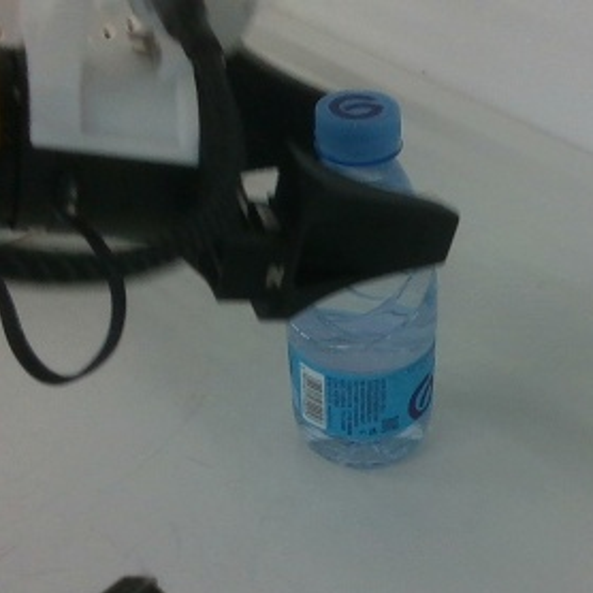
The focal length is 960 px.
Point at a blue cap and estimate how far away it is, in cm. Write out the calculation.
Location: (357, 126)
Edges: (316, 126), (399, 126)
Apparent span = 399 - 316 = 83 px
True span ~ 2.9 cm
Depth = focal length * true span / apparent span = 960 * 2.9 / 83 = 33.5 cm
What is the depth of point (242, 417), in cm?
47.0
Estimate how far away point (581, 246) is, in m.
0.586
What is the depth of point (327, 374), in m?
0.395
